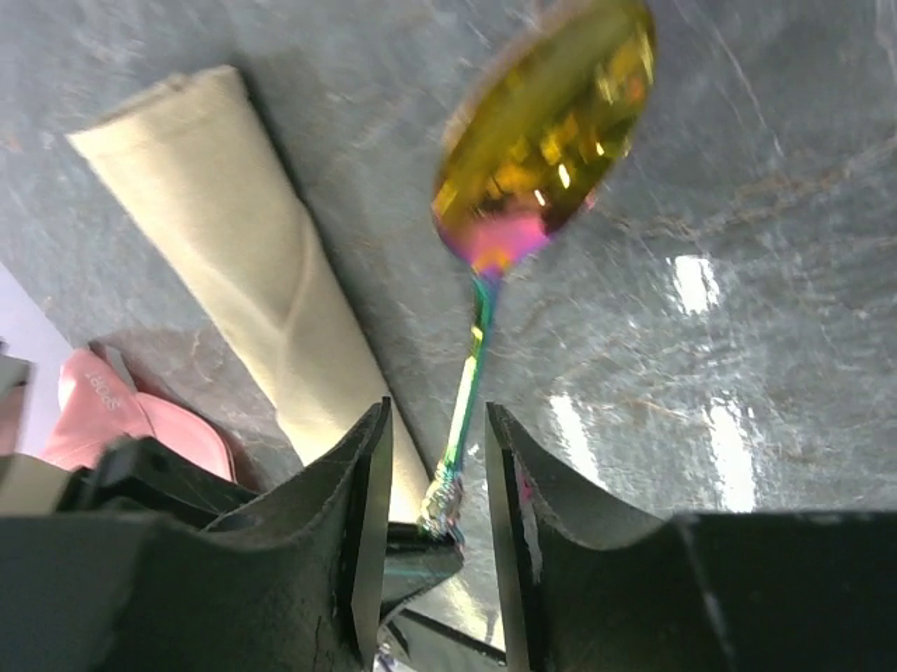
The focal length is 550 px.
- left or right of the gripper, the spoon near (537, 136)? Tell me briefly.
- Right, I think.
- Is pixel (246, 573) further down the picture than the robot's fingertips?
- Yes.
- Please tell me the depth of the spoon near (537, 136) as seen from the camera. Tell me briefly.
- About 11.6 cm.
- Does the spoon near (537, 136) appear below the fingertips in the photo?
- No.
